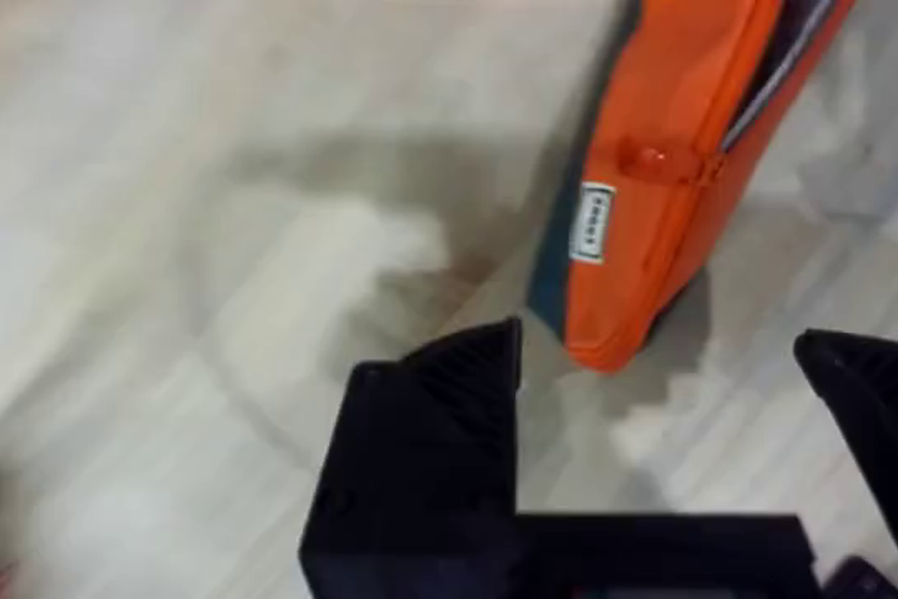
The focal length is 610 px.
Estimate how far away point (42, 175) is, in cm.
25.9
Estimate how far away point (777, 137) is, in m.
0.33
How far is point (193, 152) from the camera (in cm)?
27.0
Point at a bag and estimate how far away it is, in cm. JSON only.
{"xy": [715, 59], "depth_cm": 20.9}
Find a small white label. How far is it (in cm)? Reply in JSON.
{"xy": [597, 193], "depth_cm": 25.1}
